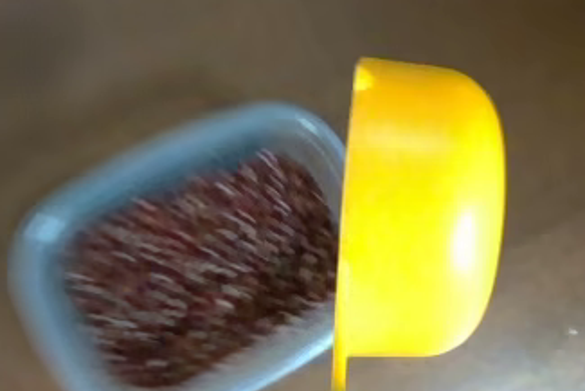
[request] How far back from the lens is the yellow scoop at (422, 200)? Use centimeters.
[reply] Somewhere near 9.6 centimeters.
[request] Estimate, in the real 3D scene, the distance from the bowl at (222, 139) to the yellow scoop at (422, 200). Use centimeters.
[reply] 20.4 centimeters or so.
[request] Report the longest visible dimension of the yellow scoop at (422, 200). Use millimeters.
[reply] around 52 millimeters
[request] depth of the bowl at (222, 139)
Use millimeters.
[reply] The depth is 284 millimeters.
